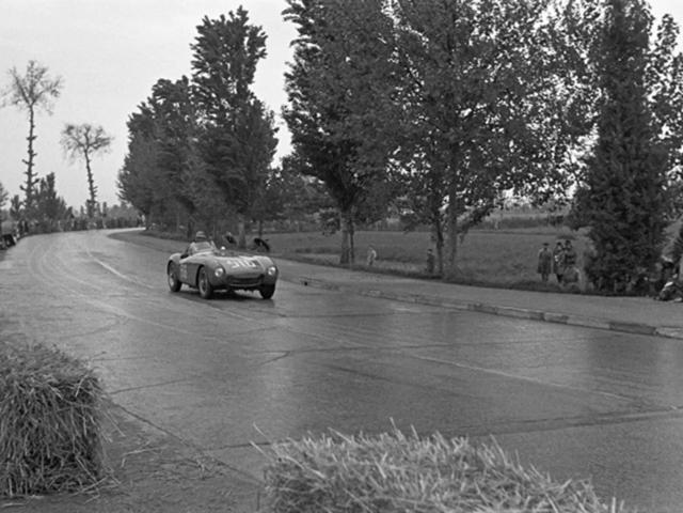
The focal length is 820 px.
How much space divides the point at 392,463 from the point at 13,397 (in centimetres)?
288

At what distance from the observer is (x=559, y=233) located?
181 feet

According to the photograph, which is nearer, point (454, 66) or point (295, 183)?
point (454, 66)

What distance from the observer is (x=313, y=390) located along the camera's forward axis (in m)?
8.36

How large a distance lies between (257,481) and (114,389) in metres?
3.67

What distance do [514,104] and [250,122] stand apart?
84.1 feet

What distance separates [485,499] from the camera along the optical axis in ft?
7.52

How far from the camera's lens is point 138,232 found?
7712cm

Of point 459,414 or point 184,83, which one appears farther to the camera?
point 184,83

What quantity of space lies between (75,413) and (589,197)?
1734cm

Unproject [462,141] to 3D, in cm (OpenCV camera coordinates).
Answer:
(335, -318, 2273)

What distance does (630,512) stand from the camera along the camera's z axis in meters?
2.54

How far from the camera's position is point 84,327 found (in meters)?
13.5

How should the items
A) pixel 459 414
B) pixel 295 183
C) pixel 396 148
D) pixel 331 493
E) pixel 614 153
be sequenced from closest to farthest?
1. pixel 331 493
2. pixel 459 414
3. pixel 614 153
4. pixel 396 148
5. pixel 295 183

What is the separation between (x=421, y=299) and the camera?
19.3 m

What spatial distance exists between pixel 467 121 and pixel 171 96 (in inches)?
1779

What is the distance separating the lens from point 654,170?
63.3 ft

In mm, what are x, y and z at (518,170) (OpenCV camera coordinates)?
(4914, -2390, 22844)

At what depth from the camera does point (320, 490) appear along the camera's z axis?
251 centimetres

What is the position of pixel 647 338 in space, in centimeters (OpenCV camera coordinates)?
(499, 133, 1341)

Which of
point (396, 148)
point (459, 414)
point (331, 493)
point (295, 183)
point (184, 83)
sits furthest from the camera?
point (184, 83)

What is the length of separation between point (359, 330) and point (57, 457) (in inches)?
354
